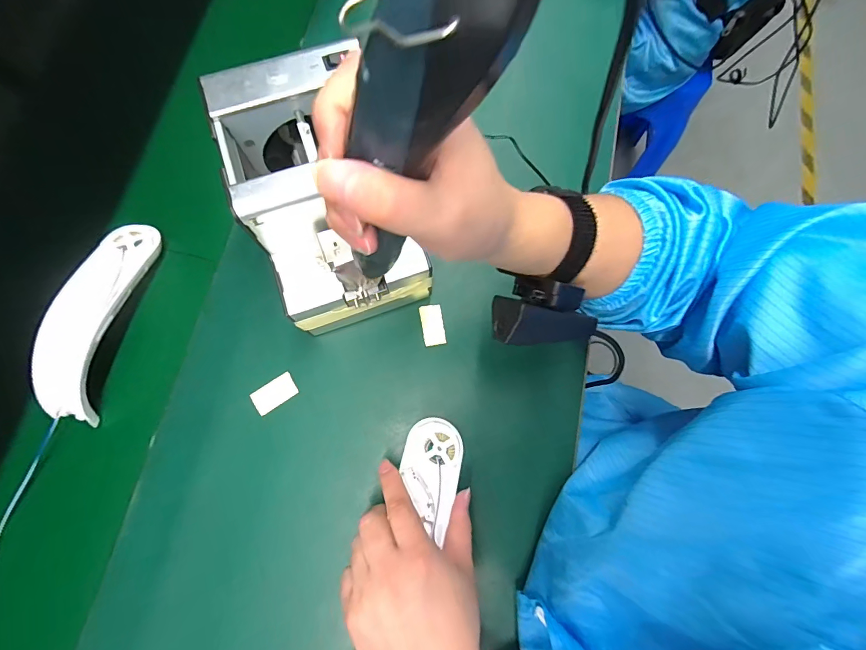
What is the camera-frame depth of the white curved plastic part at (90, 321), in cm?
38.2
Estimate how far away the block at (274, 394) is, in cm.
37.9
